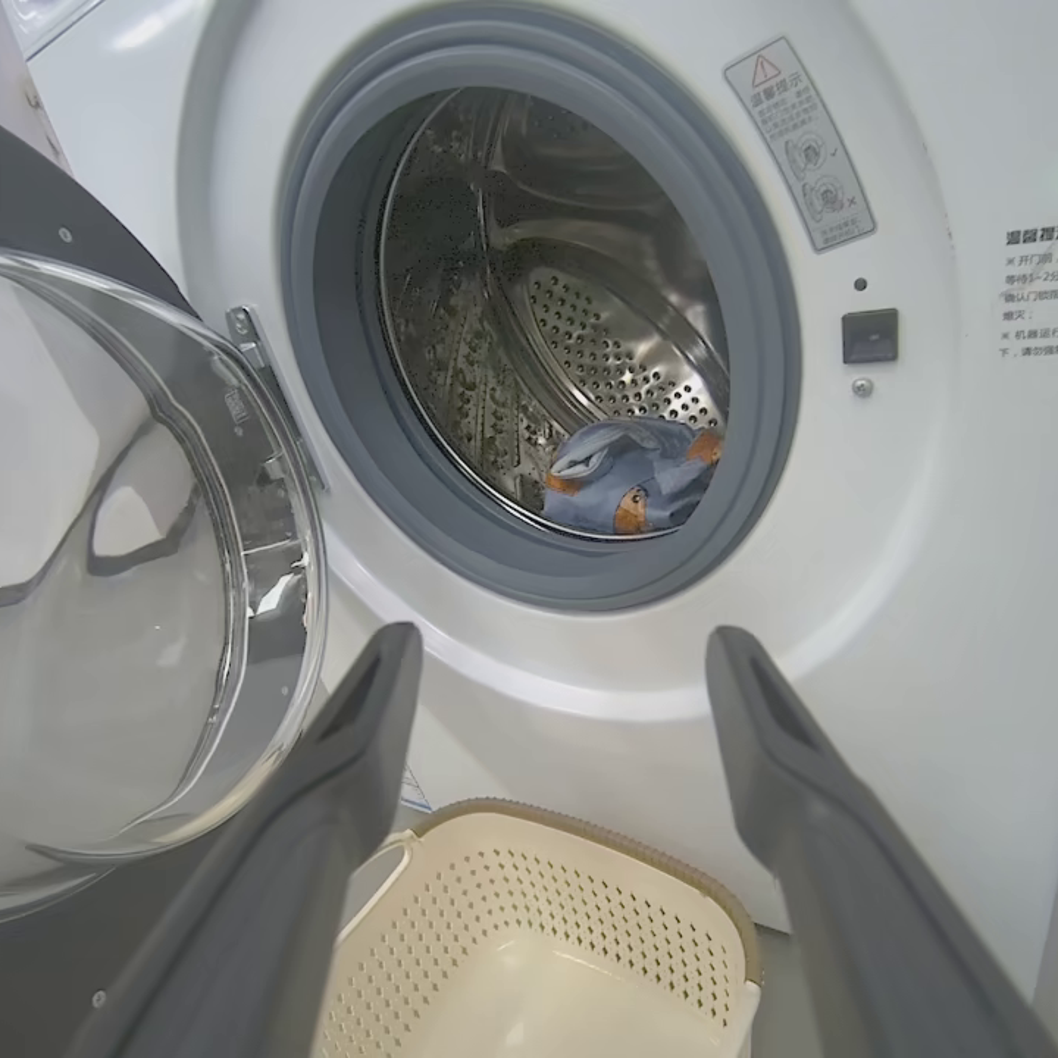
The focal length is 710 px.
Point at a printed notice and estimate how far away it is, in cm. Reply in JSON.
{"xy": [767, 78], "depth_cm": 26.8}
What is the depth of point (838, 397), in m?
0.321
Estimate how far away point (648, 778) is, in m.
0.499
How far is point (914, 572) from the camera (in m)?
0.325
